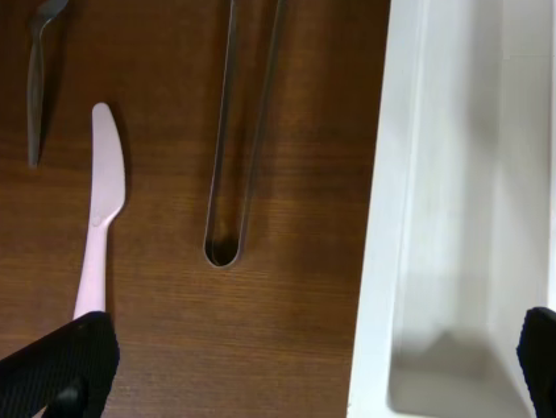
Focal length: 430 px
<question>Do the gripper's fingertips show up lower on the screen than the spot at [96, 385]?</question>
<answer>No.</answer>
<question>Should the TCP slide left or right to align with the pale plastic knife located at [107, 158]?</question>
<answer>Left.</answer>
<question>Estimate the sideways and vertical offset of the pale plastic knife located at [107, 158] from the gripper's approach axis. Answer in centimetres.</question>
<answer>13.9 cm left, then 3.6 cm down.</answer>
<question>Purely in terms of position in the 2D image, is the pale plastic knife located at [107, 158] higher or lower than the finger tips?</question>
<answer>Higher.</answer>
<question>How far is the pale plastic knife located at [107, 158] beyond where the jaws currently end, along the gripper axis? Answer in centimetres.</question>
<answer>~18.4 cm.</answer>
